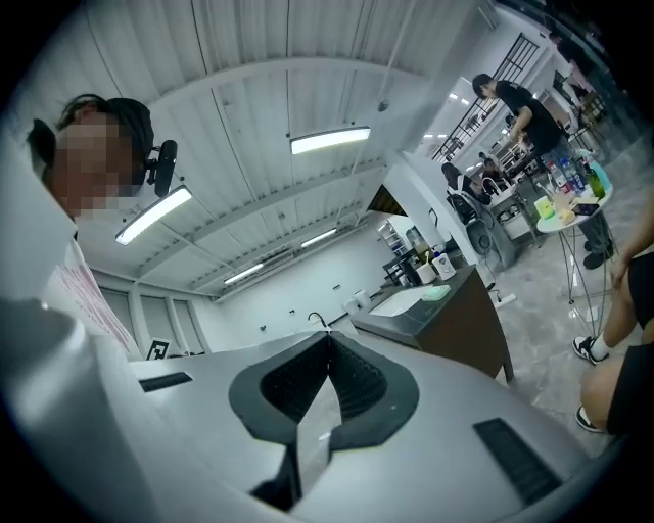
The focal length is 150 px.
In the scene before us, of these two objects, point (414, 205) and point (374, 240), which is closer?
point (414, 205)

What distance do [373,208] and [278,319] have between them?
4633 mm

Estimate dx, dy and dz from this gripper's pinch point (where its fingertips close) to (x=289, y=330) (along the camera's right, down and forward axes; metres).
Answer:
(-1.169, 2.220, 4.229)

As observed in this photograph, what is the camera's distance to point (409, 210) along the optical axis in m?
3.36

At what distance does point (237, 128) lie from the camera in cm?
120.8

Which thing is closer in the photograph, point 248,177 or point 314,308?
point 248,177

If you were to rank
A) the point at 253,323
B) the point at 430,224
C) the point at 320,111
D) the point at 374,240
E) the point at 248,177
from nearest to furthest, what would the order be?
the point at 320,111 < the point at 248,177 < the point at 430,224 < the point at 253,323 < the point at 374,240

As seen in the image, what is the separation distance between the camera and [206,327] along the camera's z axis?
3.33 m

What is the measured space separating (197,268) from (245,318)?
2166 millimetres

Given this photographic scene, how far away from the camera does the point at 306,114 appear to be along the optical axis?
1.47 metres

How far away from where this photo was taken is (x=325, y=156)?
7.528ft

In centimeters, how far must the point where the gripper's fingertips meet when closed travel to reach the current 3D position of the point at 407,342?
52.9

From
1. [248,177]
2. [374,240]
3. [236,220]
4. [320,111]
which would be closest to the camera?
[320,111]

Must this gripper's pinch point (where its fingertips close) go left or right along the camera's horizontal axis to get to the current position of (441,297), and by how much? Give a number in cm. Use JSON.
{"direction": "right", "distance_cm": 44.3}

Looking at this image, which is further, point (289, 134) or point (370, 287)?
point (370, 287)

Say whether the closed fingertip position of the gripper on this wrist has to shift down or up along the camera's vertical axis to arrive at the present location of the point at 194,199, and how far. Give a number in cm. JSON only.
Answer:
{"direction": "up", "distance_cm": 80.8}

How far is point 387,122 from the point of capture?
82.24 inches

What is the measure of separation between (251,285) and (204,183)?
3.66 meters

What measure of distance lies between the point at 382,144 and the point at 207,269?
486.8cm

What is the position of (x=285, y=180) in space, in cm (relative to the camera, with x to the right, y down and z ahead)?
(-70.2, -123.5, 233.3)

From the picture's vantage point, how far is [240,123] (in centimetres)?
117.6

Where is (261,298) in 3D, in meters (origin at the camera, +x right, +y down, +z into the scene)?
(-2.099, 1.347, 4.489)

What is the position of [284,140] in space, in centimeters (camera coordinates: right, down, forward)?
(-56.2, -147.6, 166.8)

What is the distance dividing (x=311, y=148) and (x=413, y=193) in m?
2.69

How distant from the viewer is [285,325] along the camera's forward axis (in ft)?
14.29

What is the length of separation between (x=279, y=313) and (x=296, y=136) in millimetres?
4435

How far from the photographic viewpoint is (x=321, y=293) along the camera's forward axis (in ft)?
15.50
